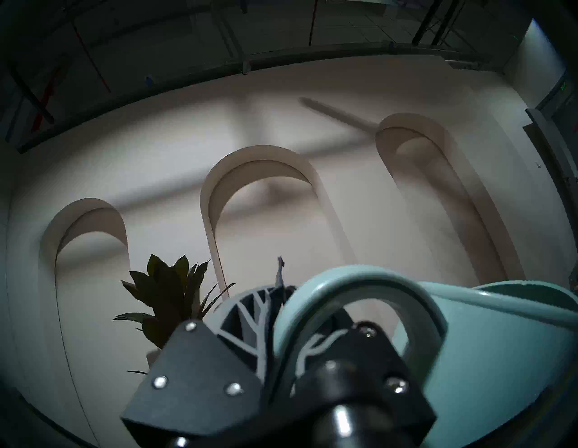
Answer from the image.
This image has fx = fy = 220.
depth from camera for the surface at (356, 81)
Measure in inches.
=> 73 inches
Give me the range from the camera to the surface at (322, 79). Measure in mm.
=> 1827 millimetres
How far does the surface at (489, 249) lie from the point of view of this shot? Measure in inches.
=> 62 inches
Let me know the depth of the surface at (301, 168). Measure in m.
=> 1.66 metres
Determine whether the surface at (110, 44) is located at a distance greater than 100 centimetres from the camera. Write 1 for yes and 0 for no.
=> 1
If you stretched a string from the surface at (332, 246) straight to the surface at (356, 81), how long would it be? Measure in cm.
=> 150 centimetres
